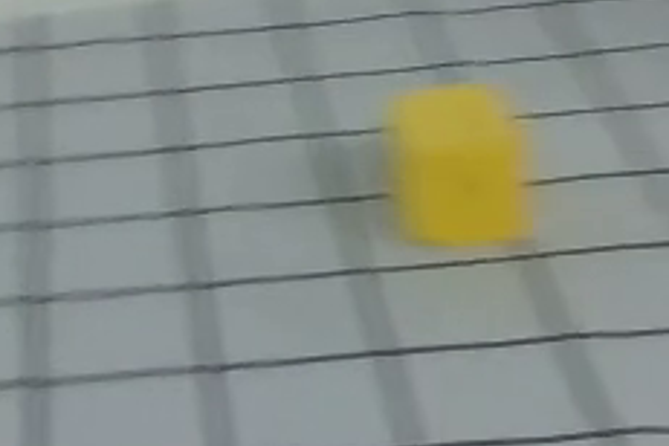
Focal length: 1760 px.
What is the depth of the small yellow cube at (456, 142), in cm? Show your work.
Real span ~ 4.7 cm
Edge pixels: (453, 88), (462, 244)
Span in the image = sqrt((462 - 453)**2 + (244 - 88)**2) = 156 px
Depth = focal length * real span / span in the image = 1760 * 4.7 / 156 = 53.0 cm
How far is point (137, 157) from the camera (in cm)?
58.6
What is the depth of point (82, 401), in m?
0.47
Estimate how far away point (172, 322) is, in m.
0.50
